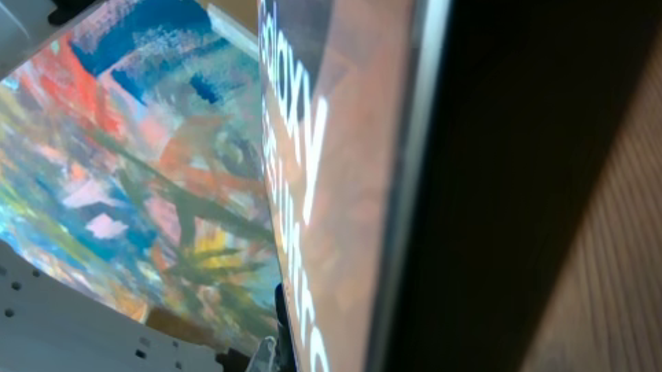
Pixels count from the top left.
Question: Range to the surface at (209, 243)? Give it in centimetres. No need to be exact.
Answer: 121 cm

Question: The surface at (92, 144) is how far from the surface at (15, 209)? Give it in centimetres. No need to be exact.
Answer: 48 cm

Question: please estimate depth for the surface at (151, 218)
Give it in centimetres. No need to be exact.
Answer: 116 cm

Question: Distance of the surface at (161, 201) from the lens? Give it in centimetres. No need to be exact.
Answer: 110 cm

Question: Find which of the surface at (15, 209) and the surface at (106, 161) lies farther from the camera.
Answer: the surface at (15, 209)

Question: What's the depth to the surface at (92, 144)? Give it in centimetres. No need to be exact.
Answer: 99 cm

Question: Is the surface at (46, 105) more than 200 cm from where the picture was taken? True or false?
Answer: false

